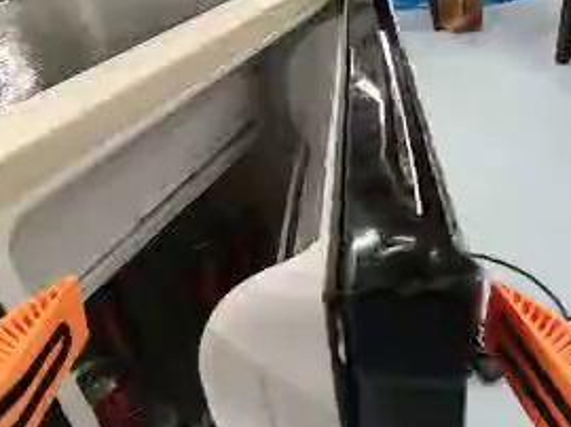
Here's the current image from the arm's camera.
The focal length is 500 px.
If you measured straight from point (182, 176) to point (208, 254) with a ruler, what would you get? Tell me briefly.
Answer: Just about 20cm.
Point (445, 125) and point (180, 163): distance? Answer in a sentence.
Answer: That's roughly 165cm.
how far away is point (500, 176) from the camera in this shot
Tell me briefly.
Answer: Depth: 158cm.
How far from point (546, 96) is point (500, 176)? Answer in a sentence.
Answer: That's roughly 68cm.
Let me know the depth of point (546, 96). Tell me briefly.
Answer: Maybe 201cm.
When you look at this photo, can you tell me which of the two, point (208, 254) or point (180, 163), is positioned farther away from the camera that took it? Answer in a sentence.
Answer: Point (208, 254) is further away.
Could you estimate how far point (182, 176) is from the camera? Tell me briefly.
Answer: Looks like 46cm.
